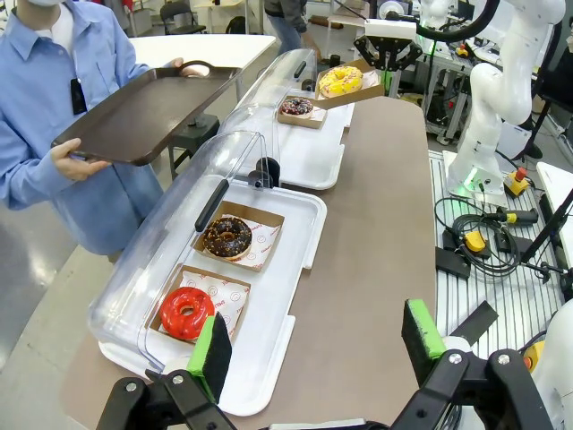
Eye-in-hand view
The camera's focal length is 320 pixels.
Input: How far off is the person at 54,99 from whoever took this picture? Reply in plain English.
Output: 47.4 cm from the camera.
Input: Does the chocolate donut at 228,236 sit beyond the 79 cm mark from the camera?
Output: Nope
Input: How far from the camera would you say the surface at 521,336 is? Reply in plain English.
Output: I'd say 63.1 cm.
Input: I'd like to know which is nearer the camera: the surface at 218,170 or the yellow sprinkled donut at 340,80. Reply in plain English.
Output: Should be the surface at 218,170.
Input: Compute the depth of the red donut at 186,312 in camera coordinates. Reply in plain English.
Output: Roughly 50.0 cm.
Input: camera to the surface at 249,97 distance pls
Reply in plain English.
Output: 69.4 cm from the camera.
Input: What's the straight distance from the dark sprinkled donut at 295,107 over to the red donut at 186,312? Reply in plain English.
Output: About 65.7 cm.
